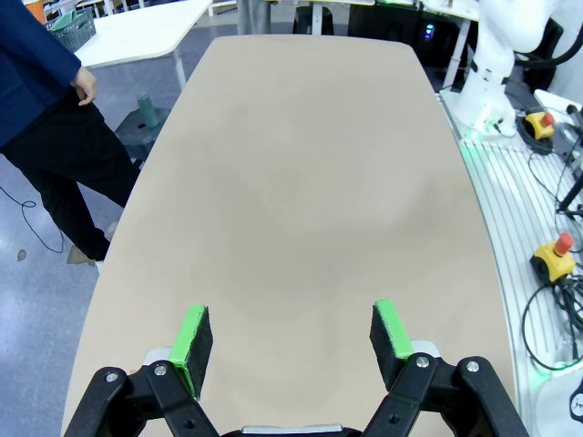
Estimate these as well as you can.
Point to the basket, then give the depth in centimeters.
Answer:
<72, 26>, 94.5 cm
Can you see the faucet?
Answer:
No.
How far does the spot at pixel <130, 224> lie from the point of view of this shot, in centimeters? Tell me briefly.
Answer:
Around 49.2 cm.
How far into the scene is the spot at pixel <56, 300>, counting from the camera, in centimeters? Tell me briefly.
Answer:
Estimated at 132.6 cm.
